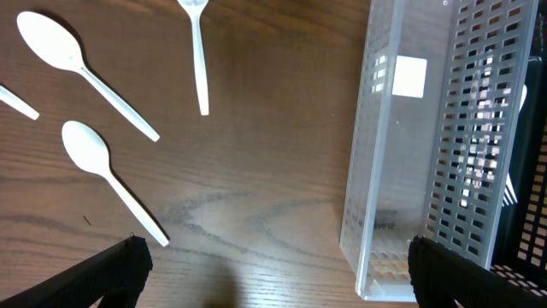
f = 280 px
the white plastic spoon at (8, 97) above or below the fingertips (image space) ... above
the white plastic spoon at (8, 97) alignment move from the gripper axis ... left: 27.2 centimeters; up: 0.0 centimeters
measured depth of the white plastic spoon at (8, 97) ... 28.1 centimeters
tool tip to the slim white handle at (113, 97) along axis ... 21.8 centimeters
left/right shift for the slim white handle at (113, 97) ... left: 17.2 centimeters
